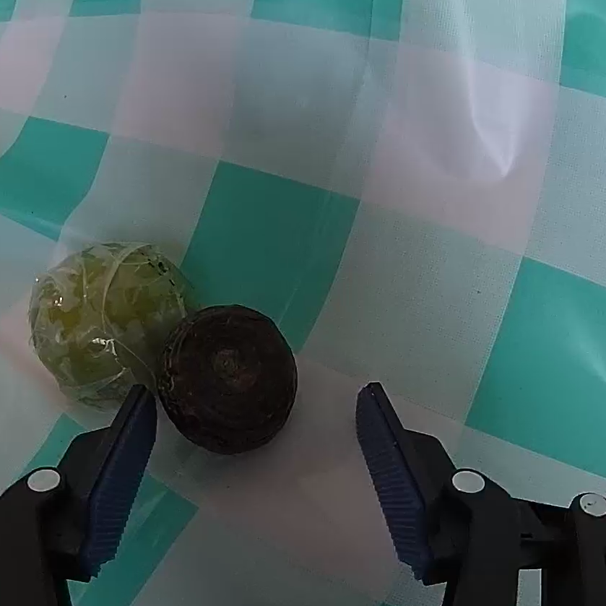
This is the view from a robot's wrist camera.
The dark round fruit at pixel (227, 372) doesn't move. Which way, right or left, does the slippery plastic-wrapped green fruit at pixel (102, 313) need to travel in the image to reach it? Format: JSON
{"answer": "right"}
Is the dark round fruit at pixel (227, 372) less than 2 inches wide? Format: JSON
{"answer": true}
